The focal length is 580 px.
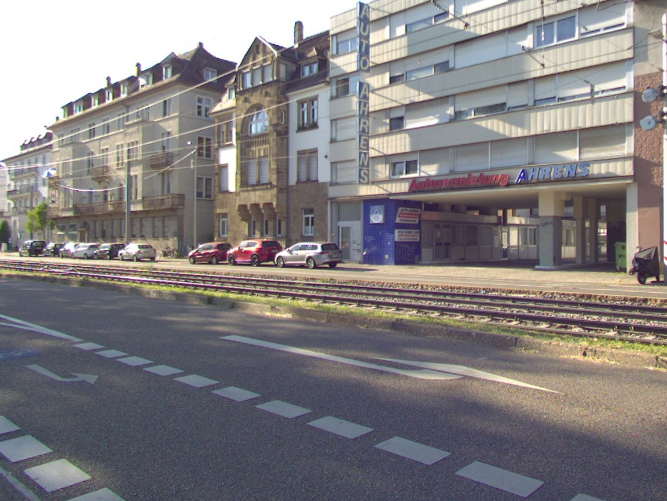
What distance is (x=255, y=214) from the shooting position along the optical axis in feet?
143

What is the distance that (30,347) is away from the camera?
325 inches

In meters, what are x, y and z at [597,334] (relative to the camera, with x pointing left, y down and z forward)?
(-4.48, 1.39, 9.51)

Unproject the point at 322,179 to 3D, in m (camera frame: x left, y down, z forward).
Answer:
(0.65, -4.61, 38.75)

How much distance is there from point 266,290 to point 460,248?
22.8 m

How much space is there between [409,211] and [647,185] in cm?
1448

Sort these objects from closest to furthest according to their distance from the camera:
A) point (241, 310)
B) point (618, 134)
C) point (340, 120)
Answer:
1. point (241, 310)
2. point (618, 134)
3. point (340, 120)

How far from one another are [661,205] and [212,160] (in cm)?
4148

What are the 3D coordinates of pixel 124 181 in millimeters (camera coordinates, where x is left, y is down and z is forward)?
(20576, -6720, 59181)

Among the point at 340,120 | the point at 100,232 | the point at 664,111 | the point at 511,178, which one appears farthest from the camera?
the point at 100,232

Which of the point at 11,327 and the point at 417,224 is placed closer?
the point at 11,327

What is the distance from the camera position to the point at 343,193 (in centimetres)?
3721

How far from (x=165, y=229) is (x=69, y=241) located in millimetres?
23578

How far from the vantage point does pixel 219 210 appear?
48132mm

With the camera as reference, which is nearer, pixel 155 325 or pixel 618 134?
pixel 155 325

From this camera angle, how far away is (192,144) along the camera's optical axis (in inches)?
2133

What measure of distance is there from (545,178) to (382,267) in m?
11.7

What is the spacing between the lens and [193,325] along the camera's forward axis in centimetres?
969

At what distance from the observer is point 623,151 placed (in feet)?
80.0

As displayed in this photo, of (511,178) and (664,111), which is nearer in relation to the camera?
(664,111)

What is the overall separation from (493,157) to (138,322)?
23.1 m

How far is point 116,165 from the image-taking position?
62.8 m

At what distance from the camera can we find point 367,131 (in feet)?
114
